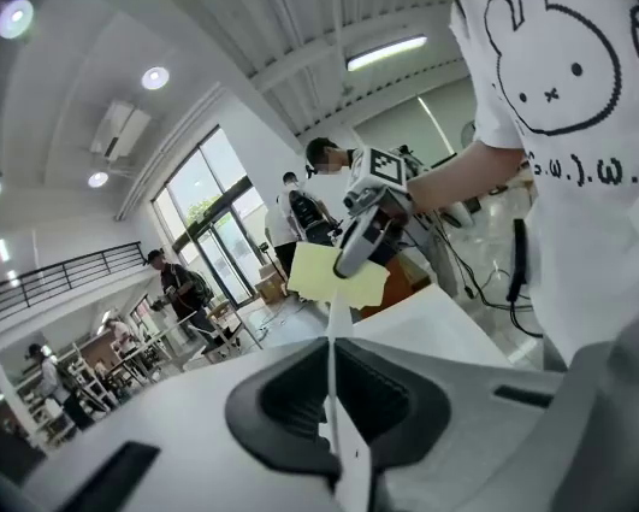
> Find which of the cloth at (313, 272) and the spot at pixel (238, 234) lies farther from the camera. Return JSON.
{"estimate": "spot at pixel (238, 234)"}
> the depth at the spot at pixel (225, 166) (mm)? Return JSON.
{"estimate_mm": 4038}
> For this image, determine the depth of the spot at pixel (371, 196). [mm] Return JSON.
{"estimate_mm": 230}
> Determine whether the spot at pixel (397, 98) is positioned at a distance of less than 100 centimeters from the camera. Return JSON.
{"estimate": false}
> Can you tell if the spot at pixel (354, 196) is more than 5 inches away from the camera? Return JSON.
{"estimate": true}
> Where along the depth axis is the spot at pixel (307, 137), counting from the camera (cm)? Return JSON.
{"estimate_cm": 331.6}
